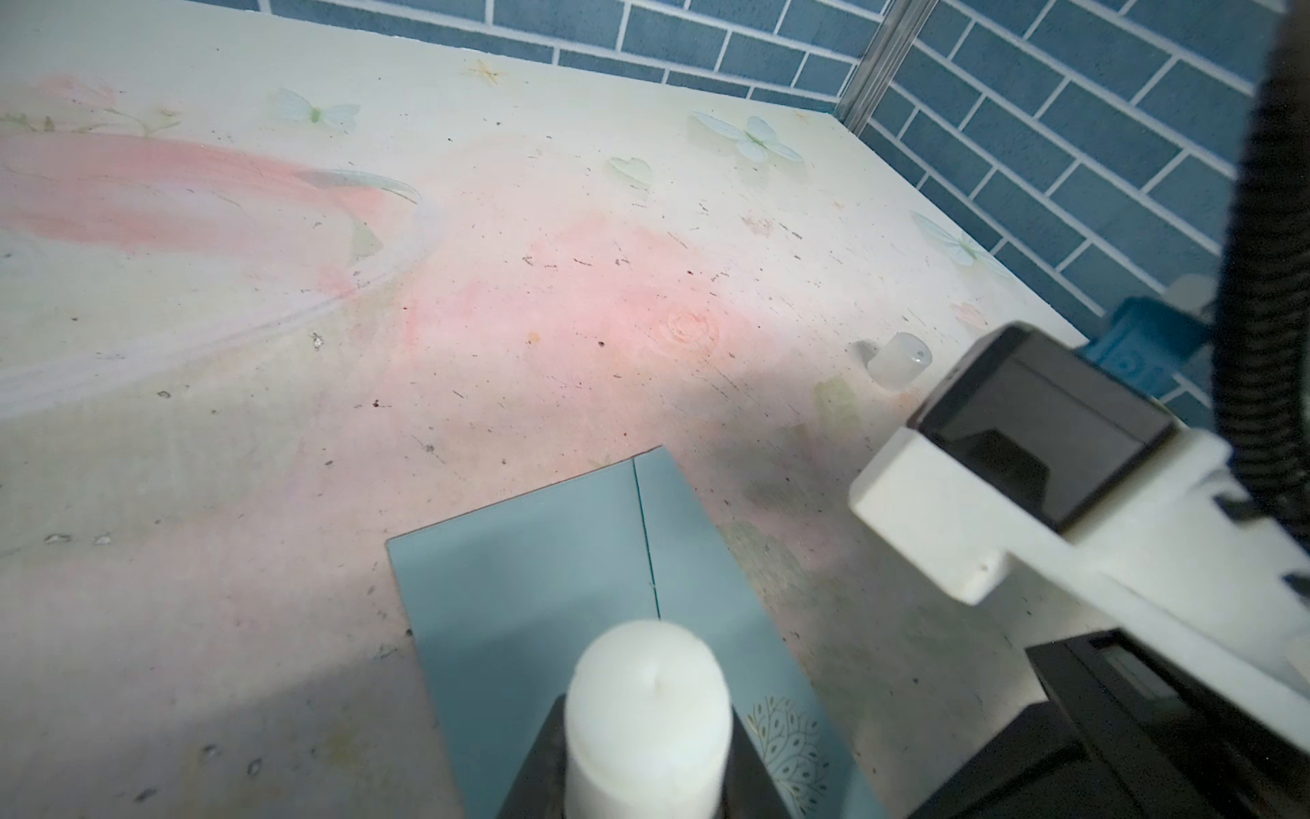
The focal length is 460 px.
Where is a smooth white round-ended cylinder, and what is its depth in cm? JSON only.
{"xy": [648, 706], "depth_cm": 6.8}
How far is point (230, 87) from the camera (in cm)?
25.3
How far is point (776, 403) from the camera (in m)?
0.245
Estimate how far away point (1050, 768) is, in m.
0.098
